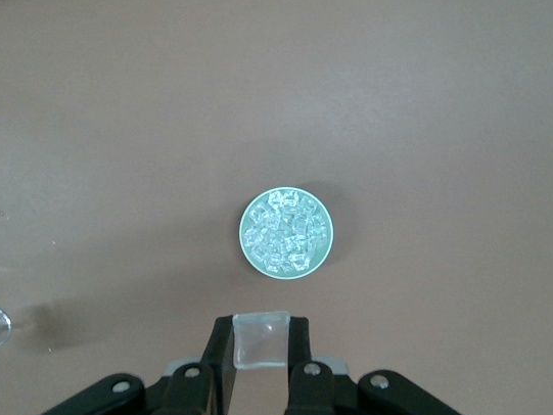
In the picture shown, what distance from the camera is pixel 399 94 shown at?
1.917ft

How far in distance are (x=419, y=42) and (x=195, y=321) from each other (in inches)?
21.81

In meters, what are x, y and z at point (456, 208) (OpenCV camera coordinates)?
(0.279, 0.001, 0.603)

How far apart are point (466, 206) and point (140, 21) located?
571 millimetres

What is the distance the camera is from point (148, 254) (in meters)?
0.634

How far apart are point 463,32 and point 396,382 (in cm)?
60.6

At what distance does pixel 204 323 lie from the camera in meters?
0.645

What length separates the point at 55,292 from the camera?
649 millimetres

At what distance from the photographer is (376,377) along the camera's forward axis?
11.0 cm

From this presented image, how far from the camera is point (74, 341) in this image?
2.164 feet

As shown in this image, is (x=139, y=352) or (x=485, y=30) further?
(x=139, y=352)

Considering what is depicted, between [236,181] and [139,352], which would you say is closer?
[236,181]

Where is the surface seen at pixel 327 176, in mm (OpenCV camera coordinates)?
(79, -48, 605)

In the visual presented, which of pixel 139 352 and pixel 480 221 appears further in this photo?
pixel 139 352

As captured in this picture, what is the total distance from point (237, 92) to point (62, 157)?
292mm

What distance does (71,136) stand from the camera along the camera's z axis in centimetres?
61.5

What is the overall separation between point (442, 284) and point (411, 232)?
9.8 cm

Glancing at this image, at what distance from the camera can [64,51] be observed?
23.56 inches

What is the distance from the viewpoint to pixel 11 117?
24.21 inches

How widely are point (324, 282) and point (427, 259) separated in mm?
166

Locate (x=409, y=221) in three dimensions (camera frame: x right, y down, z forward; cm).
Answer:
(20.6, 2.1, 60.9)
